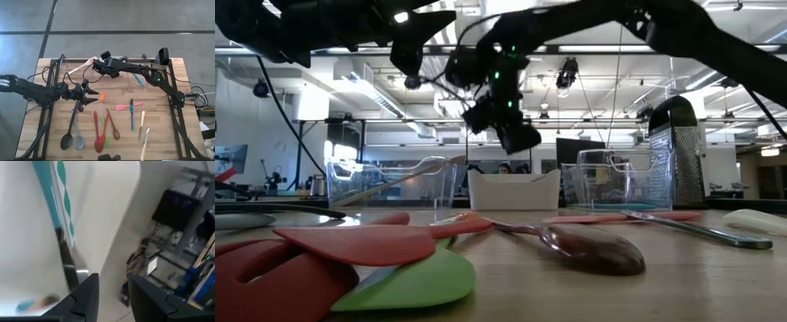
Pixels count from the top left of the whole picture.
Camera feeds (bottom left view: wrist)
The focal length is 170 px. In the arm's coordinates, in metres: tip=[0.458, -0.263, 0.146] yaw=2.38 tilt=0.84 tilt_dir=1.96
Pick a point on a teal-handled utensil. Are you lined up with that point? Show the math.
Teal-handled utensil: at (58, 208)
Going straight down, the gripper lands at: (18, 213)
Error right in the picture ≈ 0.030 m
Error up in the picture ≈ 0.008 m
Picture right, in the arm's axes = (cos(yaw), sin(yaw)) = (cos(2.38), sin(2.38)) = (-0.724, 0.690)
Picture up, in the arm's axes = (-sin(yaw), cos(yaw)) = (-0.690, -0.724)
Move = error right × picture right + error up × picture up = 0.030 × (-0.724, 0.690) + 0.008 × (-0.690, -0.724) = (-0.027, 0.015) m
Target = tip + move = (0.458, -0.263) + (-0.027, 0.015) = (0.431, -0.248) m
Distance to move = √((-0.027)² + 0.015²) = 0.031 m
Lined up (within 0.02 m)? 0.031 ≥ 0.02, so no
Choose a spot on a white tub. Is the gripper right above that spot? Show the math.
White tub: at (14, 238)
Going straight down, the gripper lands at: (18, 213)
Error right in the picture ≈ -0.013 m
Error up in the picture ≈ -0.029 m
Picture right, in the arm's axes = (cos(yaw), sin(yaw)) = (cos(2.38), sin(2.38)) = (-0.724, 0.690)
Picture up, in the arm's axes = (-sin(yaw), cos(yaw)) = (-0.690, -0.724)
Move = error right × picture right + error up × picture up = -0.013 × (-0.724, 0.690) + (-0.029) × (-0.690, -0.724) = (0.029, 0.012) m
Target = tip + move = (0.458, -0.263) + (0.029, 0.012) = (0.487, -0.251) m
Distance to move = √(0.029² + 0.012²) = 0.031 m
Lined up (within 0.02 m)? 0.031 ≥ 0.02, so no
